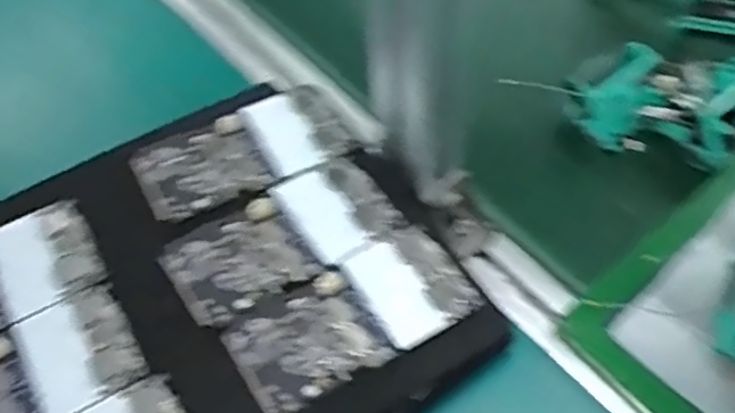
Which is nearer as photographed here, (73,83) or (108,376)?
(108,376)

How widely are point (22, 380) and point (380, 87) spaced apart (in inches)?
9.95

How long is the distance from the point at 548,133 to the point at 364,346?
28.8 cm

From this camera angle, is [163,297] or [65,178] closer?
[163,297]

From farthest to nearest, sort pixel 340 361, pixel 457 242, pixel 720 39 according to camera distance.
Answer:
pixel 720 39 → pixel 457 242 → pixel 340 361

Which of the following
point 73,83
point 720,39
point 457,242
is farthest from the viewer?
point 73,83

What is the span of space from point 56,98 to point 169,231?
0.747m

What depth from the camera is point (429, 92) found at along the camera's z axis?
16.57 inches

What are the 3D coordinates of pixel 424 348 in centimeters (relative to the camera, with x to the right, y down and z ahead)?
(3.1, 7.8, 40.6)

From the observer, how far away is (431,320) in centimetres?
41.0

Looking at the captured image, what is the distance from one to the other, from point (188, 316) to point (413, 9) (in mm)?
208

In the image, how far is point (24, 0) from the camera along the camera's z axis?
897 mm

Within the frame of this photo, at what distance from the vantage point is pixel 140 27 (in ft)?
3.717

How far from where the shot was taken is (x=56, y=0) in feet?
3.109

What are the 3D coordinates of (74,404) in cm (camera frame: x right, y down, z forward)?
(-15.6, 10.6, 39.7)

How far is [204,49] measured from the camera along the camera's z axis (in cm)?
125.2

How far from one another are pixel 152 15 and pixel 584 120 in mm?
769

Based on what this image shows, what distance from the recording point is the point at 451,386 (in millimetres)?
433

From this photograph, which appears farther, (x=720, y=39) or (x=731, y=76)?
(x=720, y=39)

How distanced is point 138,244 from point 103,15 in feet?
2.301

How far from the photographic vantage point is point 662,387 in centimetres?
42.4

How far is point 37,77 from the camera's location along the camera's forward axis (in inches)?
41.16

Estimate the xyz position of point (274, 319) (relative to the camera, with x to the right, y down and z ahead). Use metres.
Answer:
(-0.053, 0.064, 0.421)
